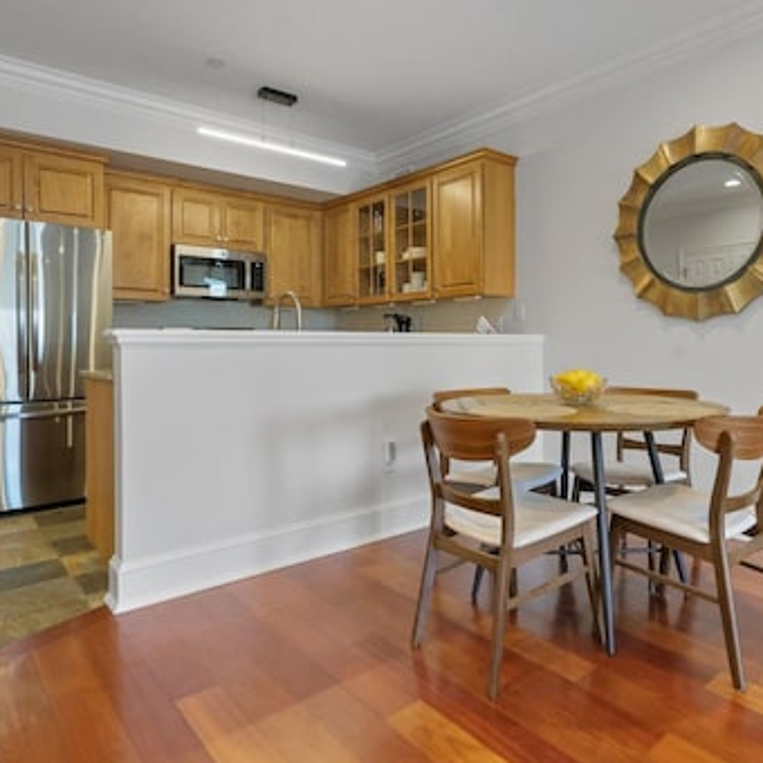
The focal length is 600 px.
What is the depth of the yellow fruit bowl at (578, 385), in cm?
222.7
